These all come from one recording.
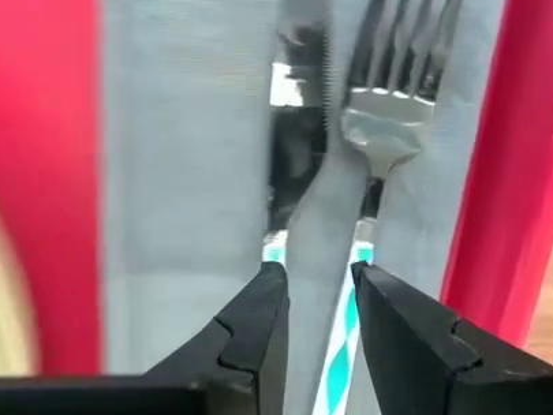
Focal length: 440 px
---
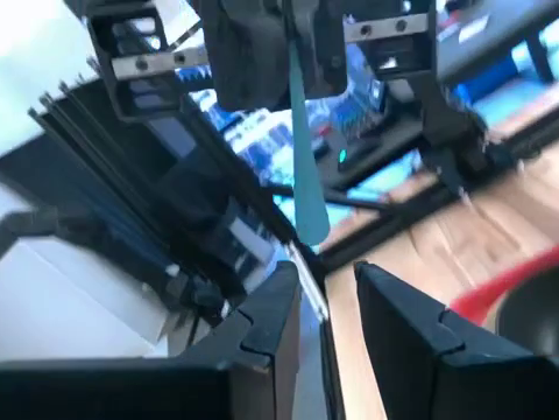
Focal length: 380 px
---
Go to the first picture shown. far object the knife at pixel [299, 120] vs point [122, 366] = Point [122, 366].
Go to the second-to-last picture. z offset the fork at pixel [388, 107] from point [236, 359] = 3.1 inches.
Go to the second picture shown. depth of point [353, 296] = 26.2 inches.
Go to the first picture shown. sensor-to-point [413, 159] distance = 5.7 inches.
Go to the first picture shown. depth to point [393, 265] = 6.1 inches.
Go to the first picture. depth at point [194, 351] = 2.5 inches.
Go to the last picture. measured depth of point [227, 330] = 2.7 inches.
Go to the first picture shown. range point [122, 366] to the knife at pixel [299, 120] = 4.5 inches.
